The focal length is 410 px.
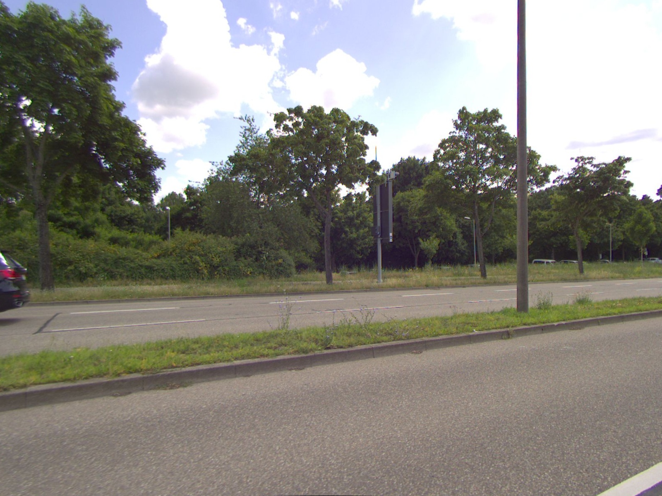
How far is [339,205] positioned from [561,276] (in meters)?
23.0

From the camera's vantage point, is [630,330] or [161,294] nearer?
[630,330]

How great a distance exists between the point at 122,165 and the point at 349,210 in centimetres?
2635

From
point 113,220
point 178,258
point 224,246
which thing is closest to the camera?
point 178,258

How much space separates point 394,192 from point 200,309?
41.8 metres

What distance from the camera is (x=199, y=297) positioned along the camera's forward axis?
15.8 meters

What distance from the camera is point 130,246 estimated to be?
74.9 ft

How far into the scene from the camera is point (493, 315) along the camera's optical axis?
318 inches

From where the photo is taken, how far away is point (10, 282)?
8.72 m

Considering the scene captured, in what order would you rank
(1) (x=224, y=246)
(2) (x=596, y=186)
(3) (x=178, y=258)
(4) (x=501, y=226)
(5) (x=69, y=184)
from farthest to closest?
(4) (x=501, y=226), (2) (x=596, y=186), (1) (x=224, y=246), (3) (x=178, y=258), (5) (x=69, y=184)

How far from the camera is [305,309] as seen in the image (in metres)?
11.1

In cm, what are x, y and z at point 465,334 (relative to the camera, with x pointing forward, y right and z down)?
(673, 222, 138)

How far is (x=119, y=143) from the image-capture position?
611 inches

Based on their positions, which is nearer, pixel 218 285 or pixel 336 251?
pixel 218 285

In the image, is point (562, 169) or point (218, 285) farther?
point (562, 169)

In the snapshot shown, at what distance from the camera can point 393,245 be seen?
54.8 m

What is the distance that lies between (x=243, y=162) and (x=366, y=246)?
96.3 ft

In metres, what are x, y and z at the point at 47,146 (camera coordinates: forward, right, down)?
(15.58, -10.82, -3.72)

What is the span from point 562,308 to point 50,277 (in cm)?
1142

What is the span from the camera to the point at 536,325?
779 cm

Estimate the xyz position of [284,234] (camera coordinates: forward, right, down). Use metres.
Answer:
(27.66, -3.13, -0.87)

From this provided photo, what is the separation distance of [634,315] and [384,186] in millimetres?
14243

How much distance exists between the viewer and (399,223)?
60.0m
